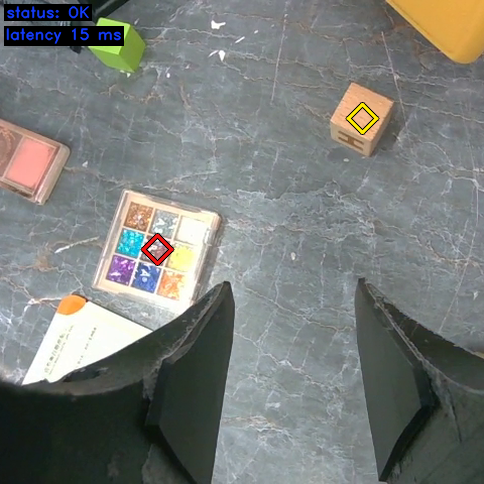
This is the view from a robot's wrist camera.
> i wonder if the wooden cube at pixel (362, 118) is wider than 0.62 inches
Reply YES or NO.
YES
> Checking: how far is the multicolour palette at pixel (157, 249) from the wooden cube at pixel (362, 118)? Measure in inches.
approx. 6.3 inches
